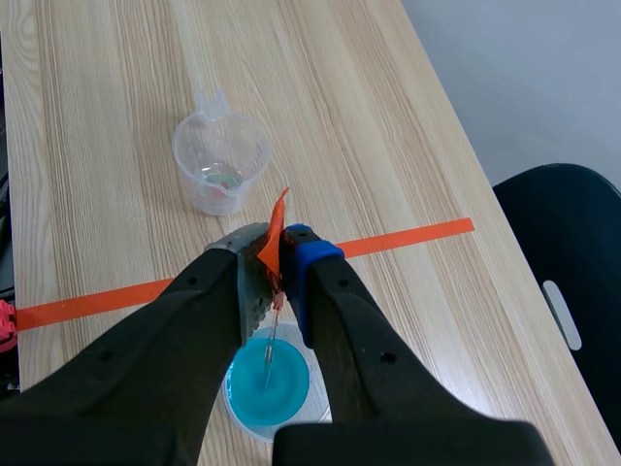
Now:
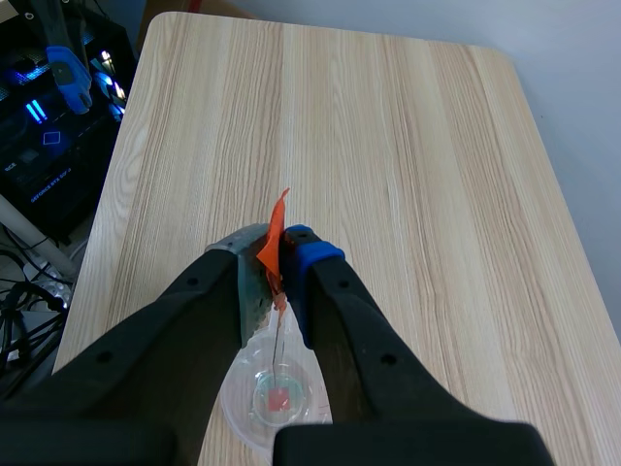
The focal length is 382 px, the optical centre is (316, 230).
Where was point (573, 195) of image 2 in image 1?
[431, 49]
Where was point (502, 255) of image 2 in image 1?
[376, 75]
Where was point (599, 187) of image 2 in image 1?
[448, 38]
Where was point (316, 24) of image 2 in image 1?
out of view
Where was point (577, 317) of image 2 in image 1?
[435, 112]
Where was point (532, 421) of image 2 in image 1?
[412, 181]
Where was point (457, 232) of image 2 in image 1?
[339, 61]
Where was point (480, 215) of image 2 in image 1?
[355, 47]
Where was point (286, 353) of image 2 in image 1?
[219, 160]
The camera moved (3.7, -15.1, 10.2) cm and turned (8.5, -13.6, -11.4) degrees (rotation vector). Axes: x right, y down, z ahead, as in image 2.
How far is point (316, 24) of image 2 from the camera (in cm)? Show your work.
Match in image 1: out of view, so can't triangulate
Estimated depth ≈ 83.0 cm
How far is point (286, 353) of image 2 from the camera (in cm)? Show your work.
Match in image 1: (219, 160)
Lens distortion: small
Corrected for the turn = (219, 160) rotated by (-8.5, 13.6, 11.4) degrees = (322, 210)
Disparity in y = 210 − 353 = -143 px
Pixels from centre = 210 − 230 = -20 px
Depth = (focal length × move down − pixels from centre × move ahead) / disparity = (382 × (-15.1) − (-20) × 10.2) / (-143) = (-5768.2 − (-204)) / (-143) = -5564.2 / (-143) = 38.9 cm
